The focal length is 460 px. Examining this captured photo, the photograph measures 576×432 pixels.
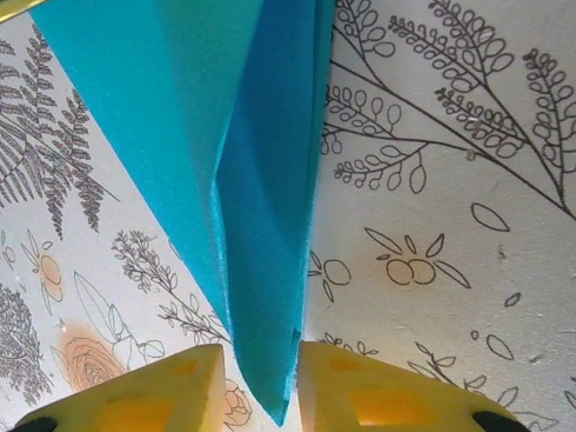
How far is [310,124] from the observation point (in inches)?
3.20

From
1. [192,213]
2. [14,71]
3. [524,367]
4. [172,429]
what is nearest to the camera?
[172,429]

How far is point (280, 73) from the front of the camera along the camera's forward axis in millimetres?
79

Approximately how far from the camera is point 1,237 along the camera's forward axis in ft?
0.524

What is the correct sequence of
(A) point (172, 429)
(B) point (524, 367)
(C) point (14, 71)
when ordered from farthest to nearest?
(C) point (14, 71) > (B) point (524, 367) > (A) point (172, 429)

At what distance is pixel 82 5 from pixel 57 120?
3.7 centimetres

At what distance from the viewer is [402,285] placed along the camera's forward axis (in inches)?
3.45

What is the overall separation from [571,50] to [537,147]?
1.4 centimetres

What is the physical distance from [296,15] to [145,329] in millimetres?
99

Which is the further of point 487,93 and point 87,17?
point 87,17

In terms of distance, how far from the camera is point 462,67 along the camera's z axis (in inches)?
2.74

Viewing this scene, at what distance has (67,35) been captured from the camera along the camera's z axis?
0.103 m

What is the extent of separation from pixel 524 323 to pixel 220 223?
56mm

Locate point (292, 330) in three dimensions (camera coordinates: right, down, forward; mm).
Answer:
(1, 23, 97)

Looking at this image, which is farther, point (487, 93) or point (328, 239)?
point (328, 239)

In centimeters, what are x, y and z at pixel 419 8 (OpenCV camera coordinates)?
(2.0, -3.2, 6.9)

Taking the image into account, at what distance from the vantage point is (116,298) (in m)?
0.136

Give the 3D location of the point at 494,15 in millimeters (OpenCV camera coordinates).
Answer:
(29, -28, 65)

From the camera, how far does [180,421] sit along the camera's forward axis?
63 mm

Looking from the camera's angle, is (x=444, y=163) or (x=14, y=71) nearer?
(x=444, y=163)

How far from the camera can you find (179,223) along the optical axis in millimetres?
107

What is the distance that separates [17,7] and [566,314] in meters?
0.088

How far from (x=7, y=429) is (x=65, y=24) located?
0.211 meters
